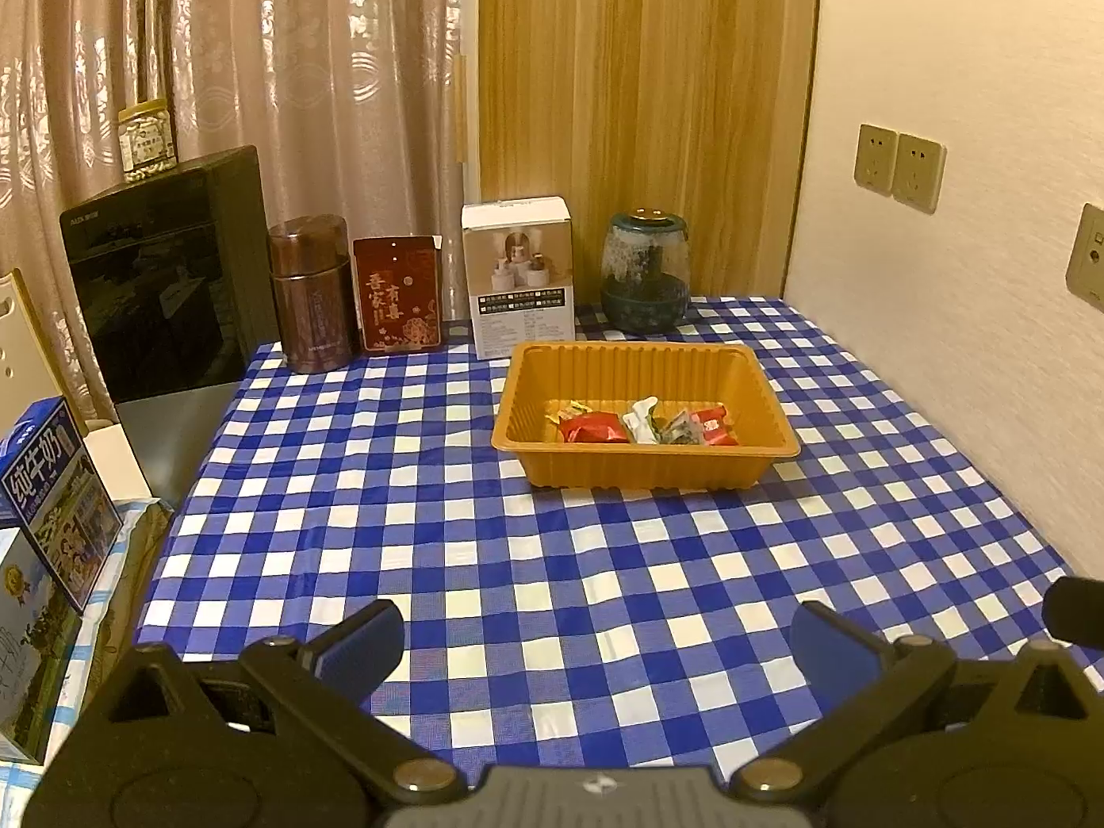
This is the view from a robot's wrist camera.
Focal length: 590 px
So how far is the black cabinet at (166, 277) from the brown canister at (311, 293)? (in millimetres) 361 mm.
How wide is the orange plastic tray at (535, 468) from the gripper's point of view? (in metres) 0.277 m.
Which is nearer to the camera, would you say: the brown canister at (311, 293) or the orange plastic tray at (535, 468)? The orange plastic tray.
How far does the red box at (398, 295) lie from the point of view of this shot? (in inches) 28.3 in.
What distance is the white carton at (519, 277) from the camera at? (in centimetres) 71.2 cm.
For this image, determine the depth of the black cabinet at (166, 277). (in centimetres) 74.4 cm.
